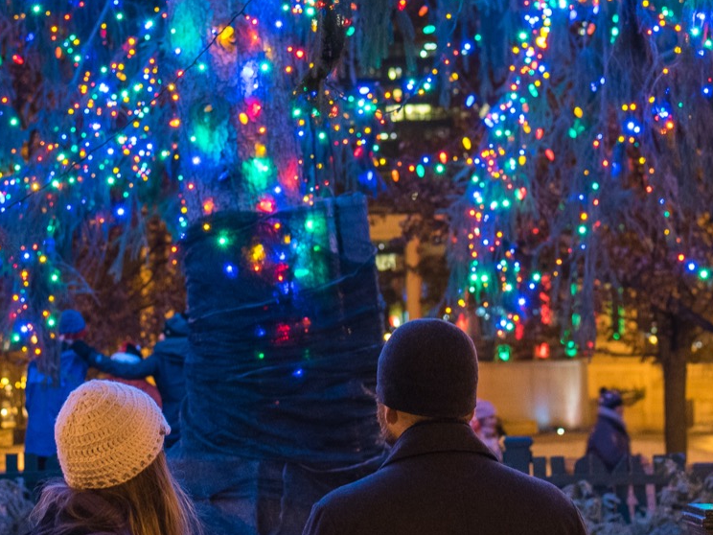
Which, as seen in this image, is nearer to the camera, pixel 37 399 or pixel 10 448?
pixel 37 399

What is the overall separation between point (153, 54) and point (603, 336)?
3050 cm

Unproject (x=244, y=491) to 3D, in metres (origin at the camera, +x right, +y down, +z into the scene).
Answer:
(-0.60, 1.21, 6.80)

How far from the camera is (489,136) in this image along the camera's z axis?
33.8ft

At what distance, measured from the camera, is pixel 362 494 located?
2657mm

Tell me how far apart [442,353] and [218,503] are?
4.38m

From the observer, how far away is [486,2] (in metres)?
10.8

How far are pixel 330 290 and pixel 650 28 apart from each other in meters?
2.74

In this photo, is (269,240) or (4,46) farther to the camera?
(4,46)

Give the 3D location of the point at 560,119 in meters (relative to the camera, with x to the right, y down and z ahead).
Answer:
(1.65, -1.20, 10.37)

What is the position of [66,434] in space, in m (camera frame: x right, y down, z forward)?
(-0.63, 0.37, 2.72)

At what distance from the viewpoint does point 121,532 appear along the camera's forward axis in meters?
2.69

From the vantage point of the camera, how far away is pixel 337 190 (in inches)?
397

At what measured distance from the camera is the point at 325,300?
6.89 m

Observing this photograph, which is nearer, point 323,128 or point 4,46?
point 323,128

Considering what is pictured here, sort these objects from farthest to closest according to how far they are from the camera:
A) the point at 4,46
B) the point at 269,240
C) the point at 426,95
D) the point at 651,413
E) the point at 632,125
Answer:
1. the point at 651,413
2. the point at 426,95
3. the point at 4,46
4. the point at 632,125
5. the point at 269,240

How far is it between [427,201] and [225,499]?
16227mm

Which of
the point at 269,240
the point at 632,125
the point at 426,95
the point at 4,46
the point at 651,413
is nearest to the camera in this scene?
the point at 269,240

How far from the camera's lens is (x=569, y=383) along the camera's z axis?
135ft

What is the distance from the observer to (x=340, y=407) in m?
6.88

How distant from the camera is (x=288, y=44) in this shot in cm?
716

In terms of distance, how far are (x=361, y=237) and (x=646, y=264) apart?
1390cm

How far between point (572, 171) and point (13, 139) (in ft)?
18.6
